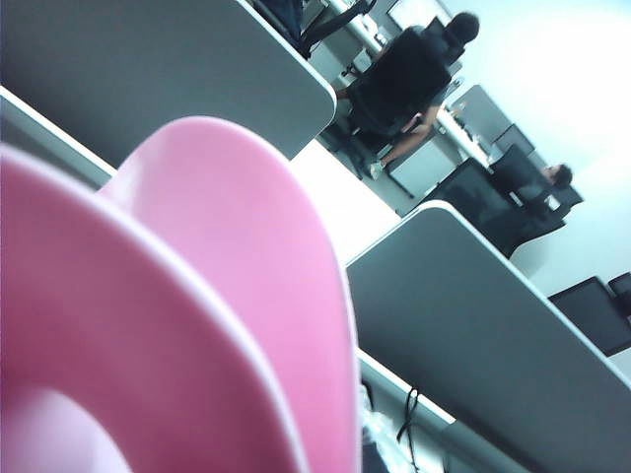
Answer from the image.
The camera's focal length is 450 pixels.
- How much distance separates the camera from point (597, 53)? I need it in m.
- 3.566 m, roughly.
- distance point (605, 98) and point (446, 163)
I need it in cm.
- Just about 133.7 cm.
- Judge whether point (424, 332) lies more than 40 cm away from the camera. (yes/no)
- yes
